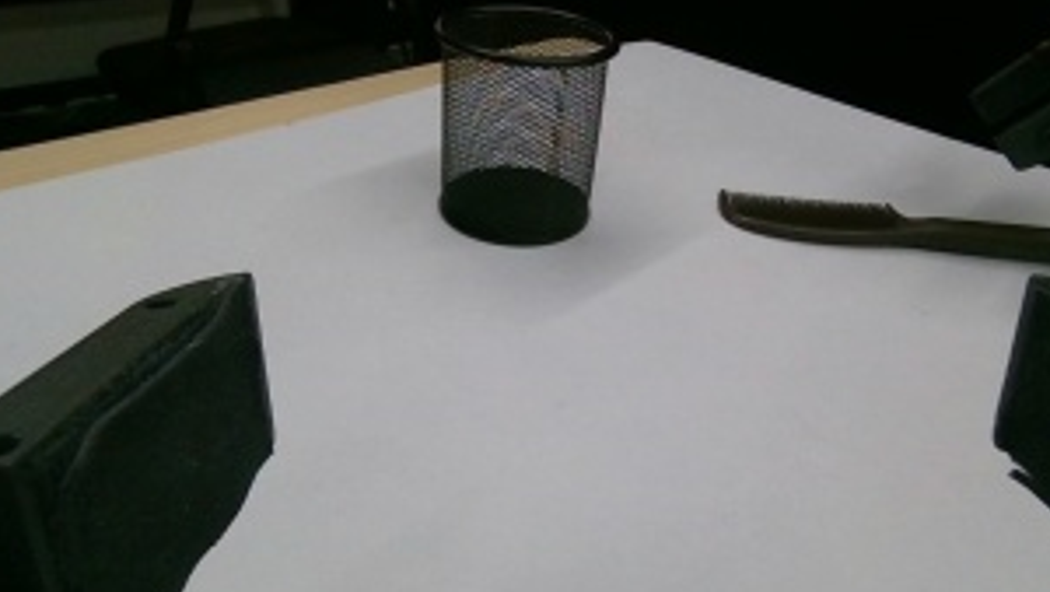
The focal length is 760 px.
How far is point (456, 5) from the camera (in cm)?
153.3
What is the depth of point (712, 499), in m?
0.266
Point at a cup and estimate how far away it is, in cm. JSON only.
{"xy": [519, 155], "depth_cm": 36.5}
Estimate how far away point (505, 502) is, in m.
0.255
